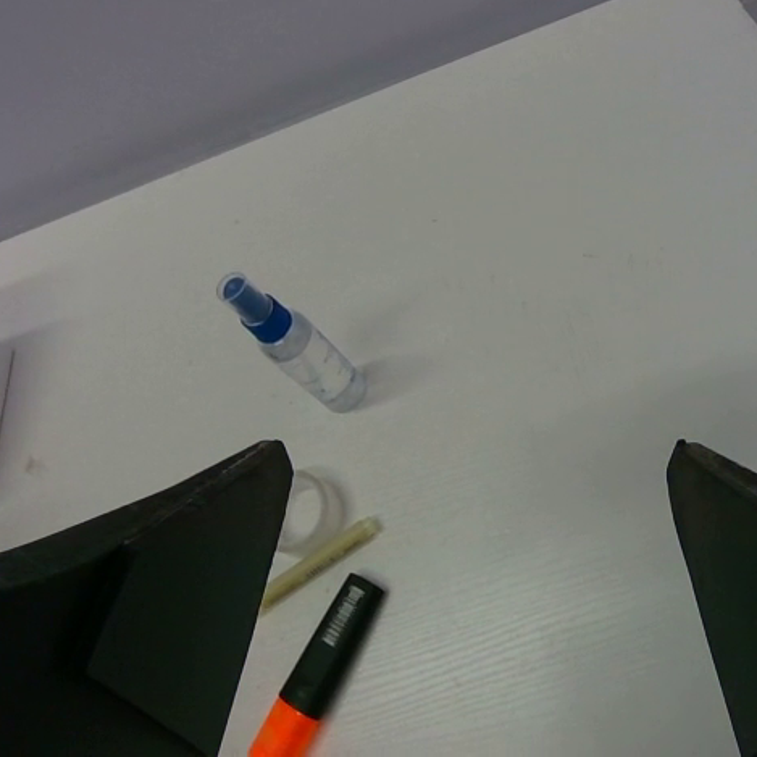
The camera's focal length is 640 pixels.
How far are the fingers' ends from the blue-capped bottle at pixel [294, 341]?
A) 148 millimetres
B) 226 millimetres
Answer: B)
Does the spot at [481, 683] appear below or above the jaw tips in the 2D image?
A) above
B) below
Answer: B)
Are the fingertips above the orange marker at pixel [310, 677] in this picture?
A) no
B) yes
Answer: B)
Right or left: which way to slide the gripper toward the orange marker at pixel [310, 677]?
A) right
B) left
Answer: B)
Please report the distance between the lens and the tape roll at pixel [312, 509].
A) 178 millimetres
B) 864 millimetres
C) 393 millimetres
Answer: C)
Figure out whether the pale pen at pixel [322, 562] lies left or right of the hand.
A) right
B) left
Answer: B)
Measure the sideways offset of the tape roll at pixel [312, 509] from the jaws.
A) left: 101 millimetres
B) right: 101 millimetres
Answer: A)
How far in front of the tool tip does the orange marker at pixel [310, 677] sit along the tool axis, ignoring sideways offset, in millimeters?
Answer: 13 millimetres.
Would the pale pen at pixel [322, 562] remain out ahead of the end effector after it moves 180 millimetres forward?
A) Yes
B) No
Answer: B)
